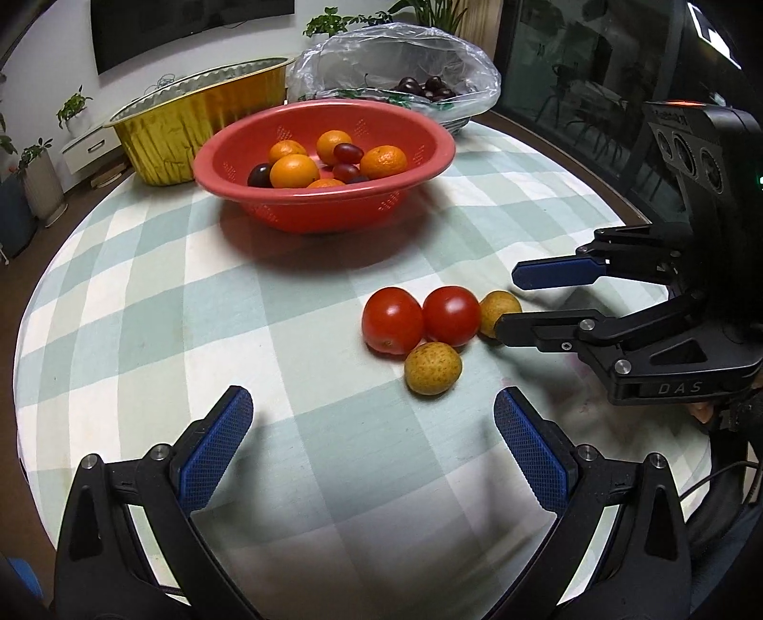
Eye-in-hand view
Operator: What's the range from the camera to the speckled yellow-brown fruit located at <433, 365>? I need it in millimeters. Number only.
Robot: 122
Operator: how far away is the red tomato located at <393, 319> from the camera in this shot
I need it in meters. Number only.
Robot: 0.132
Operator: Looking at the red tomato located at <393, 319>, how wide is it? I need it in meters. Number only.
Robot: 0.029
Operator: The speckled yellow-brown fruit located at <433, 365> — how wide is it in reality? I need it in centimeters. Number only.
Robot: 2.6
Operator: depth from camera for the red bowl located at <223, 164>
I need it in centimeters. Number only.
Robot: 19.0
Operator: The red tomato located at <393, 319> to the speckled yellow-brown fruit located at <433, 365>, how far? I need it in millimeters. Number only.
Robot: 27
